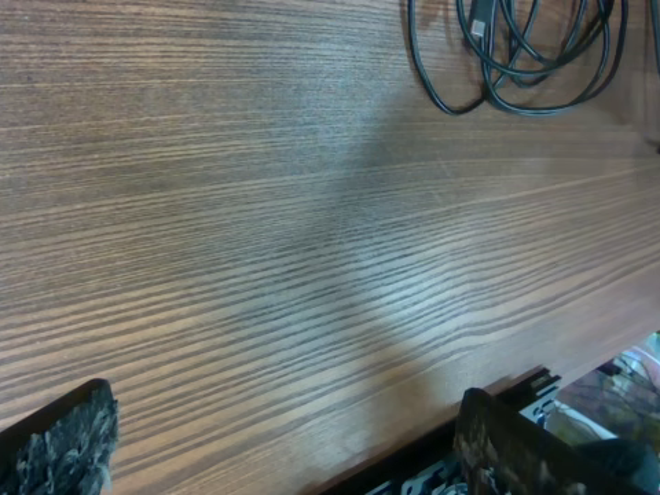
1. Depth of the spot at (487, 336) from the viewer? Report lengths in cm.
41.7cm
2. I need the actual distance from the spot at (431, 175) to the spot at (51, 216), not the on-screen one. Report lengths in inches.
8.6in
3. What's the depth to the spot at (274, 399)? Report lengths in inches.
11.4in
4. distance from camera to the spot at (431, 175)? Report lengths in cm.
29.6cm
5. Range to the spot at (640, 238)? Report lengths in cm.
53.0cm
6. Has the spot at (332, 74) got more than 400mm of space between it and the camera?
no
